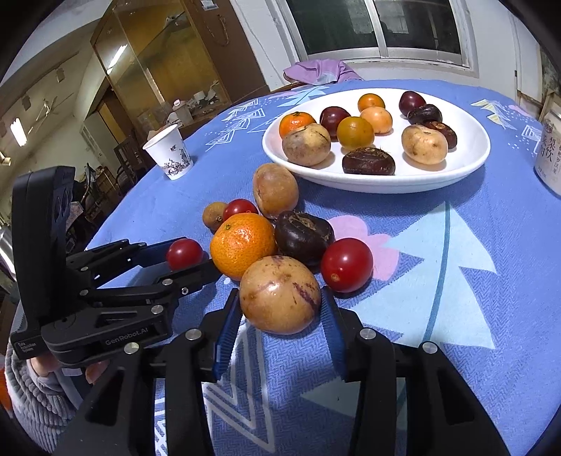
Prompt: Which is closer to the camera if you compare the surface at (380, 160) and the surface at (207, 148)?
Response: the surface at (380, 160)

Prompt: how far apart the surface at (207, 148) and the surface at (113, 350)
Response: ~399 millimeters

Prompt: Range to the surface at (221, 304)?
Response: ~148 millimeters

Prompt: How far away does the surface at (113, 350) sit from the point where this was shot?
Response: ~76 millimeters

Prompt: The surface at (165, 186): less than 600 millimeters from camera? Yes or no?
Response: yes

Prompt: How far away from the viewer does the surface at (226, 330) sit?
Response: ~81 millimeters

